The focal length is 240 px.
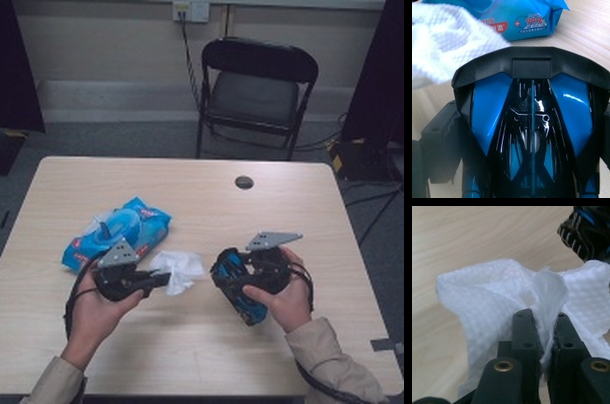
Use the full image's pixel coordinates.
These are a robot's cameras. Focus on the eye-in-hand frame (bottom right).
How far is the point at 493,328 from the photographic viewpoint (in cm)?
9.5

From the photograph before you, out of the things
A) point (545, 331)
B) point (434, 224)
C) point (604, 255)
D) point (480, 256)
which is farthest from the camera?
point (434, 224)

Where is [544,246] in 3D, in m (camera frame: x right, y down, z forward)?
(0.048, -0.082, 0.333)

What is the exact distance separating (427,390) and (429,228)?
0.220m

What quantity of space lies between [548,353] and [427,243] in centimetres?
25.3

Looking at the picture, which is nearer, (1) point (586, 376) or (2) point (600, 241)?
(1) point (586, 376)

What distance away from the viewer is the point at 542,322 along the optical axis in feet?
0.304

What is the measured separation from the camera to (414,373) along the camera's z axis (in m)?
0.177

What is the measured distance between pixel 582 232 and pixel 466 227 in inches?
7.79

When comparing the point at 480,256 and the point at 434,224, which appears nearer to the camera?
the point at 480,256

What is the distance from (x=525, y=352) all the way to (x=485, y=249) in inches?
9.68

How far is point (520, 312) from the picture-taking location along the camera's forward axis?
9.7 centimetres

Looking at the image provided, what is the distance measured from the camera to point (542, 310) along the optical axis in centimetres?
9.6

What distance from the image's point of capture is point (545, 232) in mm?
361

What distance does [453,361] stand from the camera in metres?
0.190

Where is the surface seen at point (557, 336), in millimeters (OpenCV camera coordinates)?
(16, 11, 82)

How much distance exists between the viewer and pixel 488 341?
0.095m
